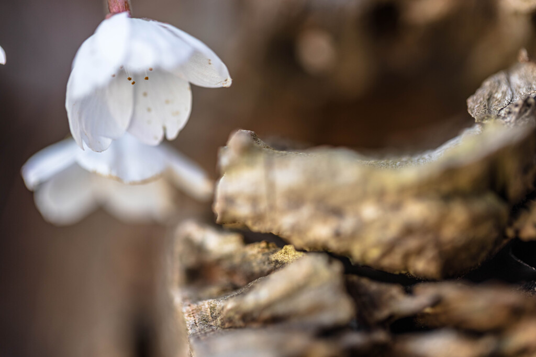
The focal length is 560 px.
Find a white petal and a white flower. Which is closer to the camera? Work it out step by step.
White petal: pixel (126, 160), depth: about 7.8 cm
White flower: pixel (91, 189), depth: about 9.8 cm
Comparison: 7.8 < 9.8
Closer: white petal
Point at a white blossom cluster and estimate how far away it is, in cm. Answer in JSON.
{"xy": [125, 124], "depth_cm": 7.0}
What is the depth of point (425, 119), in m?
0.107
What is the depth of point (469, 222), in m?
0.050
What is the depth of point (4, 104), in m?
0.112
